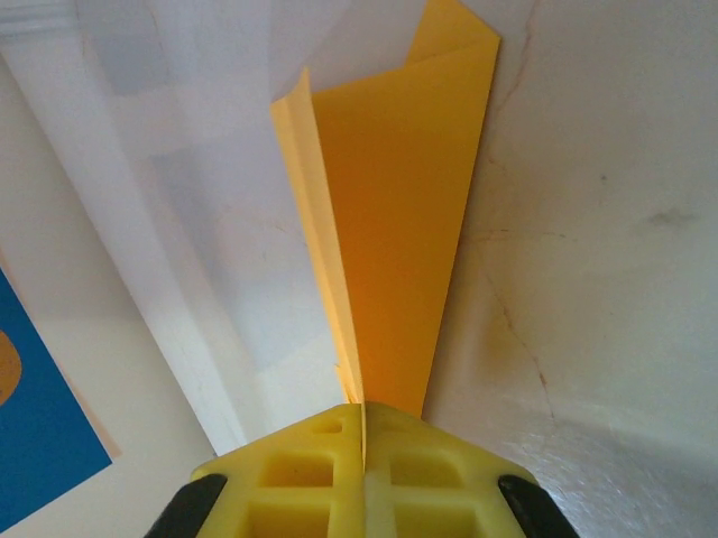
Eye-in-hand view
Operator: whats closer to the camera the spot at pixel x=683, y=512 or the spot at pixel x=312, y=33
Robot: The spot at pixel x=683, y=512.
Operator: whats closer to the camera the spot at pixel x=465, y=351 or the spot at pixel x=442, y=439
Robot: The spot at pixel x=442, y=439.
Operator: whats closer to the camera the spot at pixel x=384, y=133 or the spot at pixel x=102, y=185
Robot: The spot at pixel x=384, y=133.
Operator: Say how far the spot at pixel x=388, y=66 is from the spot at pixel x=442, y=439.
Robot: About 74 millimeters.
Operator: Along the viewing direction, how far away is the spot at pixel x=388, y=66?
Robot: About 92 millimeters.
